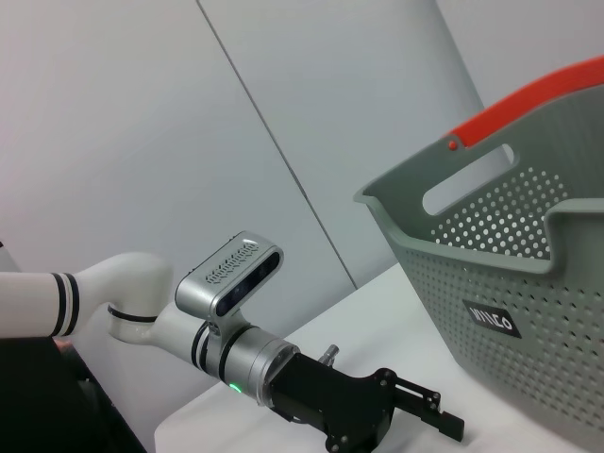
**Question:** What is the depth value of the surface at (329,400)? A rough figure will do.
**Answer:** 18 in

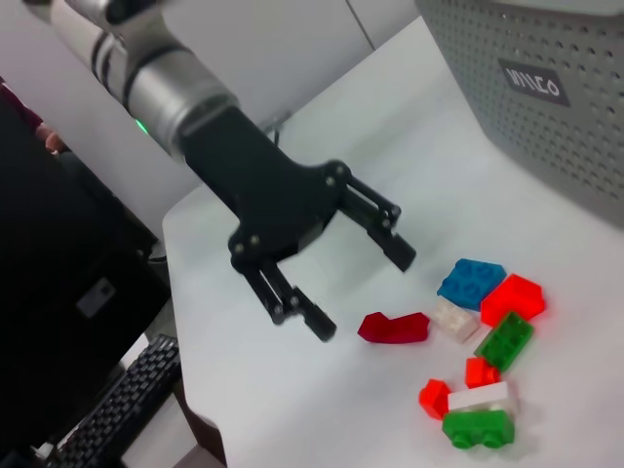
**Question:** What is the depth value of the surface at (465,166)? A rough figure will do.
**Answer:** 19 in

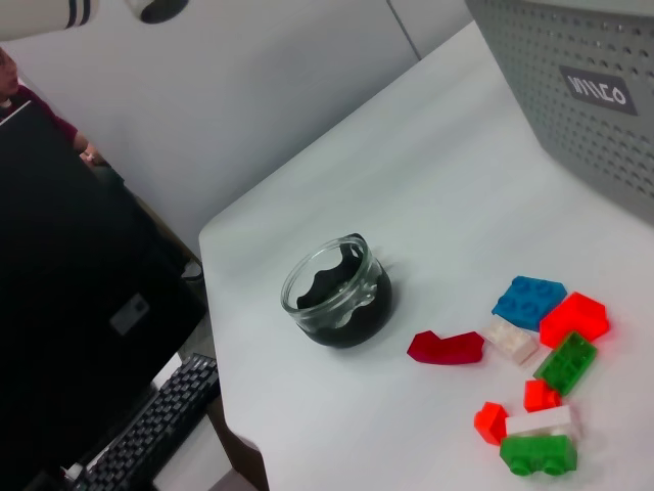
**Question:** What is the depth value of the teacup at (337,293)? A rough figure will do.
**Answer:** 18 in

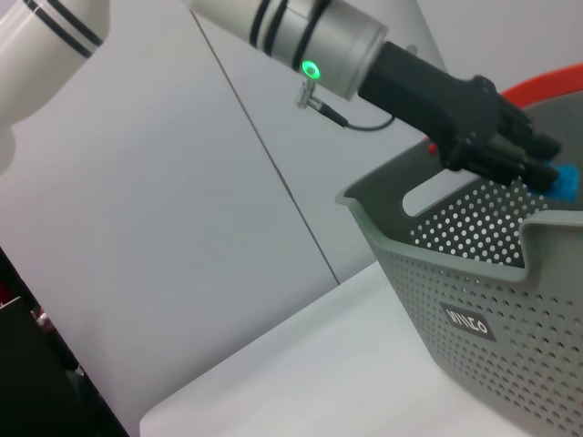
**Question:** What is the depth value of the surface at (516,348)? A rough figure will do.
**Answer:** 13 in

